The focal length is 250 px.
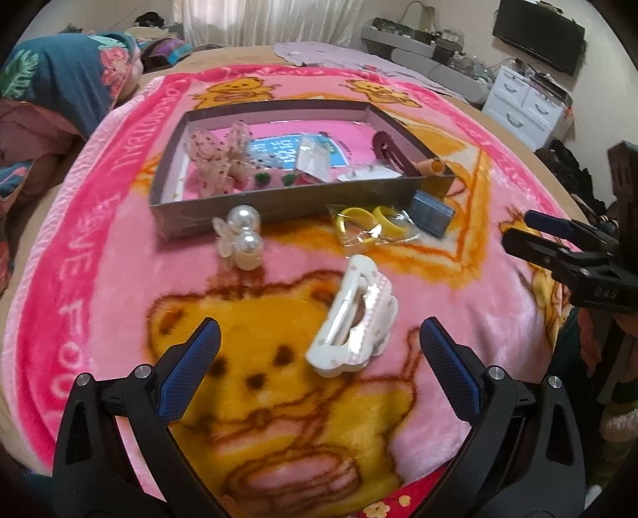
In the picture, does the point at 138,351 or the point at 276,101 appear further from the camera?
the point at 276,101

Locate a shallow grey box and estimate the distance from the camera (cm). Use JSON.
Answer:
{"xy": [278, 201], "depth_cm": 18.8}

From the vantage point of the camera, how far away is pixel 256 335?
144 millimetres

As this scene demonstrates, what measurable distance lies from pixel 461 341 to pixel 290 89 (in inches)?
21.74

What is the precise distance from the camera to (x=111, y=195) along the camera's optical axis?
21.5 centimetres

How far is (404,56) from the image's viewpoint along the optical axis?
5.431 ft

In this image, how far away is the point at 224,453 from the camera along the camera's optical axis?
0.098m

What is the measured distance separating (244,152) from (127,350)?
21.3cm

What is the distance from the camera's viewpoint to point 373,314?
133mm

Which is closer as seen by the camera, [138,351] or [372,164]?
[138,351]

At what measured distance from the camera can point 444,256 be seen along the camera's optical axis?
0.675 feet

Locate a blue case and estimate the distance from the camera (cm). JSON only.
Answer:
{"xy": [431, 209], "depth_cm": 21.0}

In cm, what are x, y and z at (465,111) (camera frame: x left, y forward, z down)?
(-52.5, 64.7, -50.7)

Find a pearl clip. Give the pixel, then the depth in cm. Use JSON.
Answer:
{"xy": [241, 235], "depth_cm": 16.1}

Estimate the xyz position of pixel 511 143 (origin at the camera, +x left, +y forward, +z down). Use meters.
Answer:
(-0.624, 0.549, -0.357)

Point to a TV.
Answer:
(538, 38)

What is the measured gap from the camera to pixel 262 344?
14.1cm

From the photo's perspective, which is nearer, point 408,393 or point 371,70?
point 408,393

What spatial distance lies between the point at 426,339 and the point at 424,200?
150 mm

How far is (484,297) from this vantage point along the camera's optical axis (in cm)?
18.2

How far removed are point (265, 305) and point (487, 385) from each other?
136 mm
